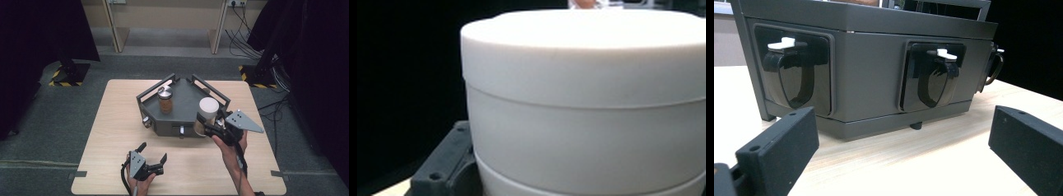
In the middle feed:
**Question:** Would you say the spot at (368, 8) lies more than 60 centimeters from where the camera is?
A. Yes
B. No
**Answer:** A

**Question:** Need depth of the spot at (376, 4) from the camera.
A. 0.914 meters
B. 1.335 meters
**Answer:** B

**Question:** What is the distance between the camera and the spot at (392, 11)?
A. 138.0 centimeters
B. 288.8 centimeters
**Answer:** A

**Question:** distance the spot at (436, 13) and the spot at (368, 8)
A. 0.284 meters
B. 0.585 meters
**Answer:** A

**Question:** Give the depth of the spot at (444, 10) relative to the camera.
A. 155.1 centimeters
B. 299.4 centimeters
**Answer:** A

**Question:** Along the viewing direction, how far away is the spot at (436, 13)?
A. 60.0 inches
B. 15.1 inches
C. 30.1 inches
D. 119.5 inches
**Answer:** A

